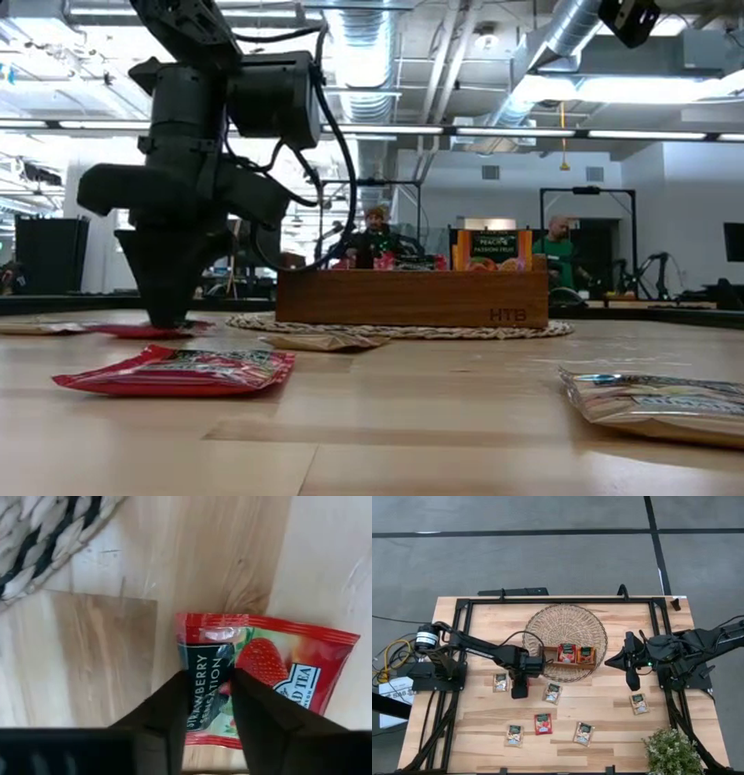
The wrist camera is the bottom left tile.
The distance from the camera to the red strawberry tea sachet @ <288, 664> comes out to 8.7 cm.
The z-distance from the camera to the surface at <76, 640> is 8.7 cm.
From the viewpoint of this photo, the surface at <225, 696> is 9.3 cm away.
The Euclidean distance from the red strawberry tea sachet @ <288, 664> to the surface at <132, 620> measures 5.6 cm.
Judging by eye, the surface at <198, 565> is 8.2 cm from the camera.
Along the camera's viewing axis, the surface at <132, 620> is 8.6 cm out.
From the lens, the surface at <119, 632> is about 8.7 cm away.
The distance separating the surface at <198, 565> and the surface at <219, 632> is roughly 2.3 cm.
